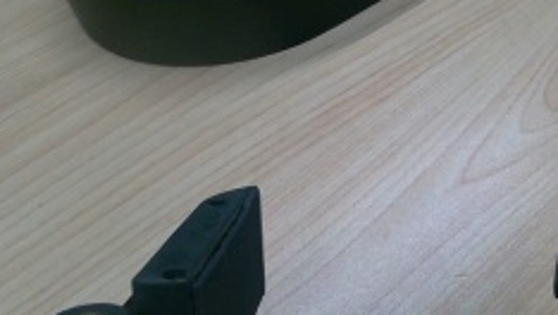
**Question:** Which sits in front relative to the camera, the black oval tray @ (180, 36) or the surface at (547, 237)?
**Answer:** The surface at (547, 237)

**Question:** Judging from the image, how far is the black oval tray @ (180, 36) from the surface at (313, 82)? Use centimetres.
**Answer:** ~5.4cm

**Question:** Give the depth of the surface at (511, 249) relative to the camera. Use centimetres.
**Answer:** ~13.6cm

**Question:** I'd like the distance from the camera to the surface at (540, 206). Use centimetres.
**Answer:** ~14.4cm

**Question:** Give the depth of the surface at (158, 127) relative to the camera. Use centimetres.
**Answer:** ~19.9cm

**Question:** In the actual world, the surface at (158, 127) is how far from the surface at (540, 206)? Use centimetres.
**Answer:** ~13.4cm

